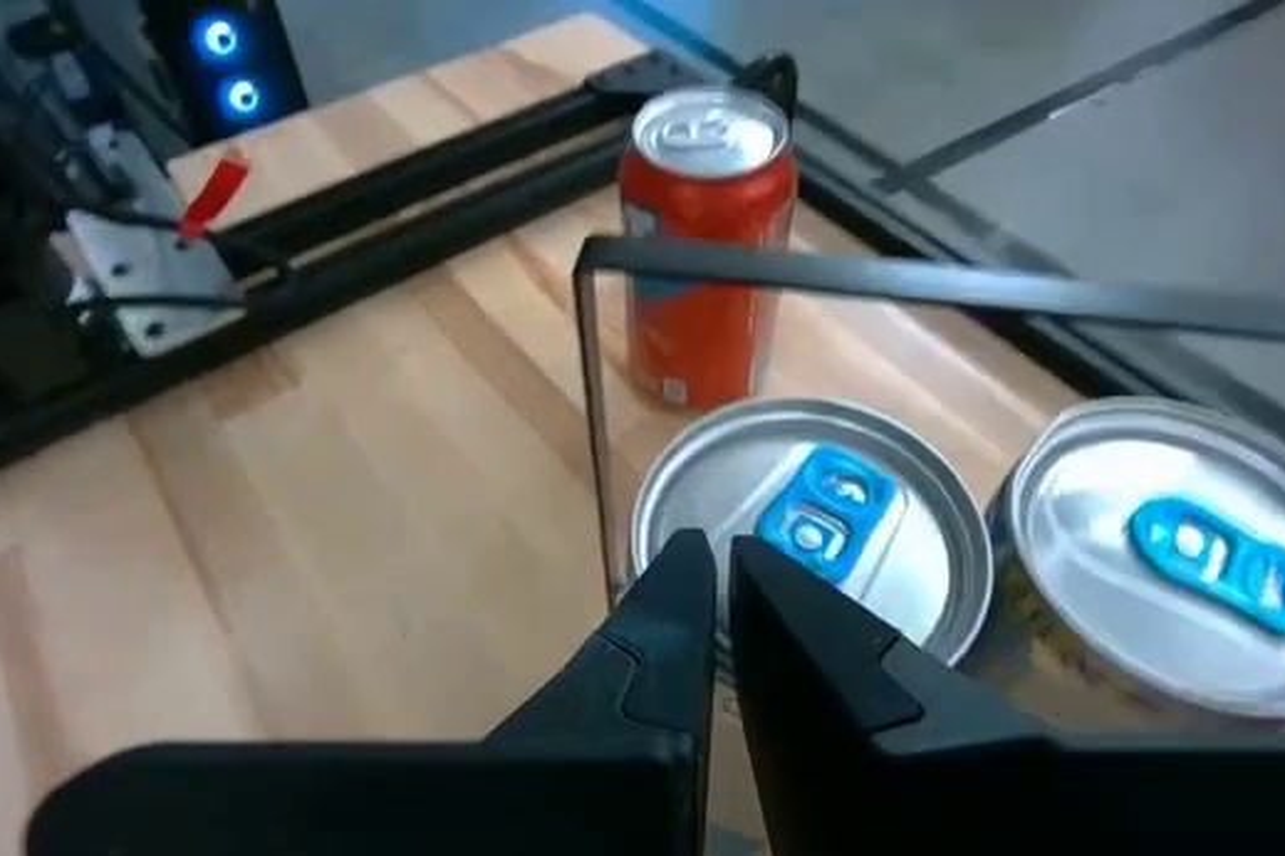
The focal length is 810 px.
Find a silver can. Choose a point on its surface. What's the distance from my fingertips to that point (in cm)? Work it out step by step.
Where the fingertips would meet: at (736, 576), depth ≈ 10.9 cm
Silver can: at (798, 471), depth ≈ 12.6 cm
Forward = object depth - fingertip depth = 12.6 - 10.9 = 1.7 cm
Right of the fingertips ≈ 1.1 cm
Down from the fingertips ≈ -1.3 cm
Straight-line distance = √(forward² + right² + down²) = √(1.7² + 1.1² + (-1.3)²) = 2.4 cm
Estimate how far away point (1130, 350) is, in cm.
36.2
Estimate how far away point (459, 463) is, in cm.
34.6
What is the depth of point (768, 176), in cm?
27.8
